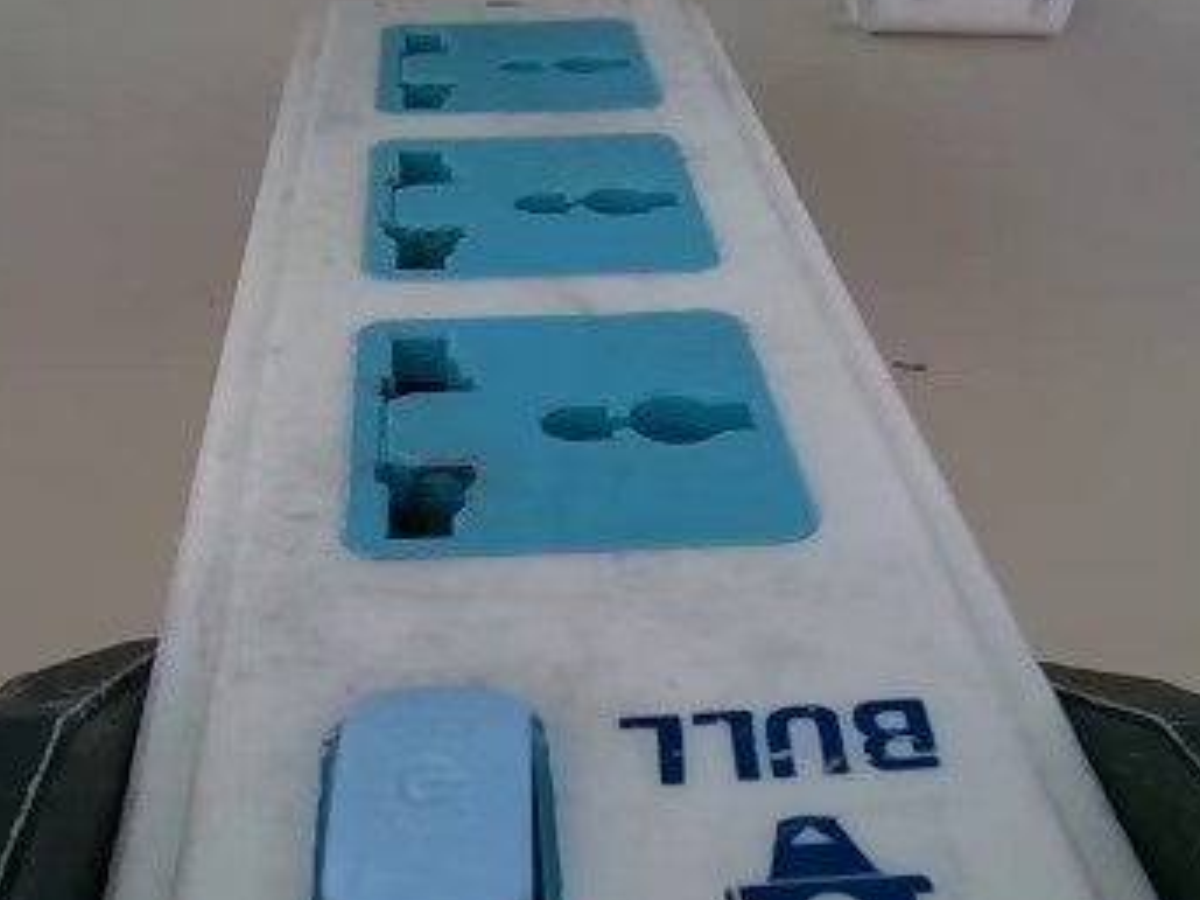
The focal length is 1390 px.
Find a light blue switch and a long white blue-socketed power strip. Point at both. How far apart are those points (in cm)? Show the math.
Light blue switch: at (428, 884), depth ≈ 6.5 cm
Long white blue-socketed power strip: at (631, 891), depth ≈ 6.9 cm
Gap across the image ≈ 1.0 cm
Depth gap = 6.9 − 6.5 = 0.4 cm
Straight-line distance = √(gap across the image² + depth gap²) = √(1.0² + 0.4²) = 1.1 cm
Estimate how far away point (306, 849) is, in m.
0.070
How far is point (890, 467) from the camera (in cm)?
9.7
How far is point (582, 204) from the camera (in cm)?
13.5
